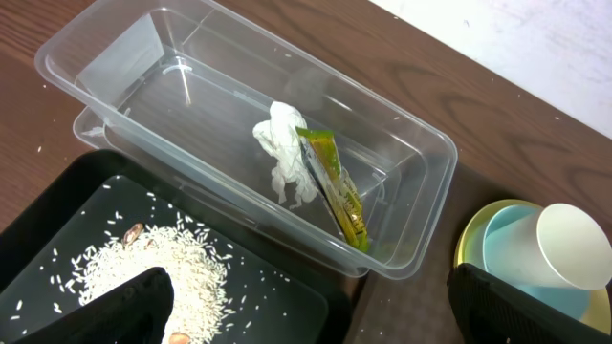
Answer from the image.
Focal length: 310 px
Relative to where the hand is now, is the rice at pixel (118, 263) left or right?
left
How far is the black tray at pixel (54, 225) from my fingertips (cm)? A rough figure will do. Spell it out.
twenty-nine centimetres
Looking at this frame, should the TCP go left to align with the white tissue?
yep
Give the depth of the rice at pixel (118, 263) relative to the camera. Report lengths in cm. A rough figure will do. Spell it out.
twenty-seven centimetres
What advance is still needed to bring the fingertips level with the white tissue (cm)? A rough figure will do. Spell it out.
twenty-three centimetres
